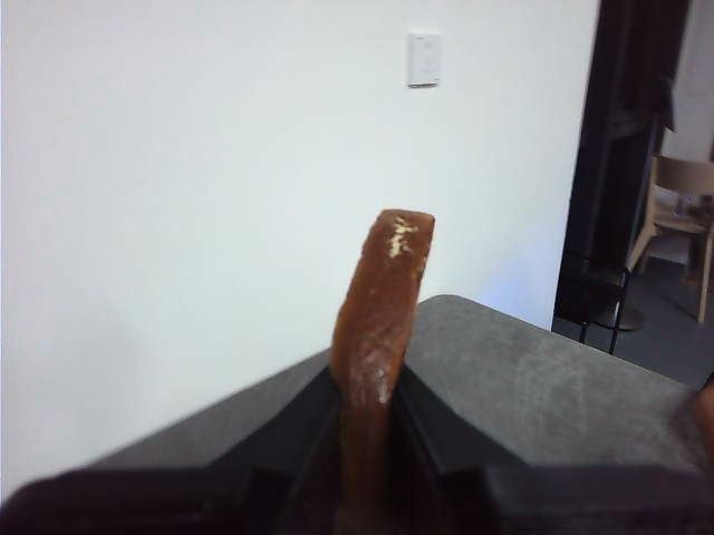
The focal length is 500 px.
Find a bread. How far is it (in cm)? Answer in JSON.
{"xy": [385, 280], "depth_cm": 10.9}
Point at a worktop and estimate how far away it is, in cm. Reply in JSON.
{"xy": [536, 380], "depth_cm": 89.3}
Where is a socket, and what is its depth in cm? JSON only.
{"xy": [424, 57], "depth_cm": 94.6}
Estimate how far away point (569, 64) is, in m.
1.336
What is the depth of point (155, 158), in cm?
65.2
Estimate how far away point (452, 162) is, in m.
1.103
